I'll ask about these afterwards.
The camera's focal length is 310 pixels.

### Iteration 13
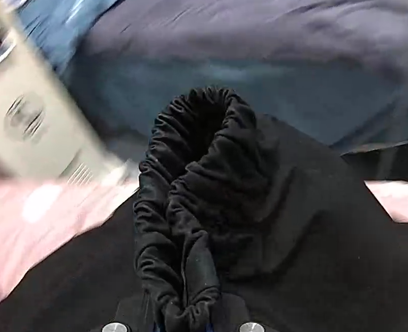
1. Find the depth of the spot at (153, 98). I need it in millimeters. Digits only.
1042
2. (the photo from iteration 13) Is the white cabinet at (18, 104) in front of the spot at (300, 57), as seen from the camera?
no

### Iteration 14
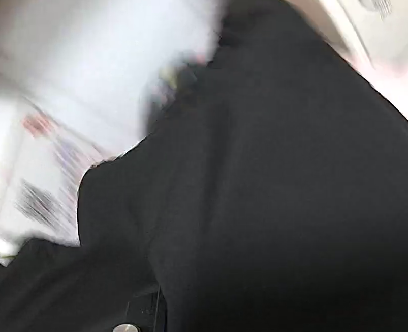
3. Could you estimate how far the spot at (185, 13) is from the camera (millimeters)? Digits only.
1105

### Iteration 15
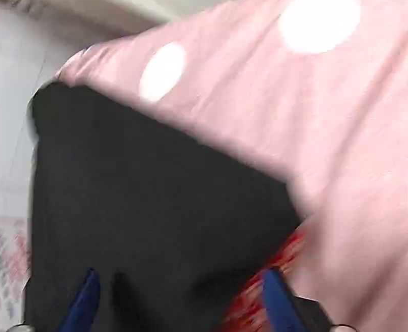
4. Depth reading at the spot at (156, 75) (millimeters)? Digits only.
432
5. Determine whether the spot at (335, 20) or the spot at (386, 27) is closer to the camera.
spot at (386, 27)
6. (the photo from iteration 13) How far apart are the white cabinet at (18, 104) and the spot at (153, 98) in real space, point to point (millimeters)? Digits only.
485
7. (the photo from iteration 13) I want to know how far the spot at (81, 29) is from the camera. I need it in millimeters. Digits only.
1107
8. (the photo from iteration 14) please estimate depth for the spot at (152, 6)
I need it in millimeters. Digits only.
1056
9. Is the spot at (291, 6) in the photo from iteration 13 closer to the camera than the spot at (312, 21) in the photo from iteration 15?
no
